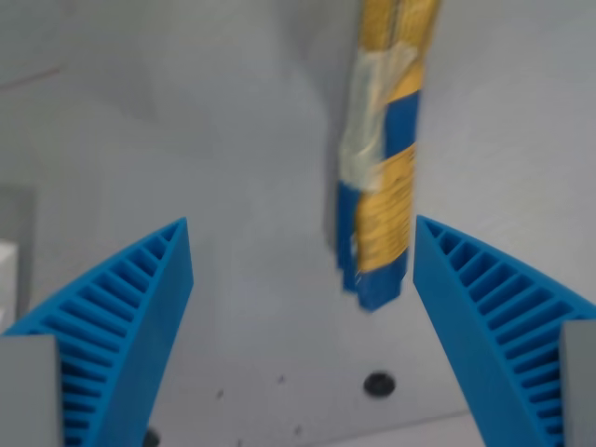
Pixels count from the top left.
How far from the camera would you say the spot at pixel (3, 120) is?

26.3 centimetres.

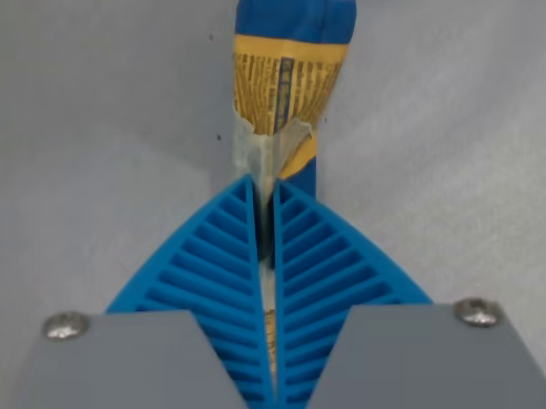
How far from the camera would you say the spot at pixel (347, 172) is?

22.9 centimetres.

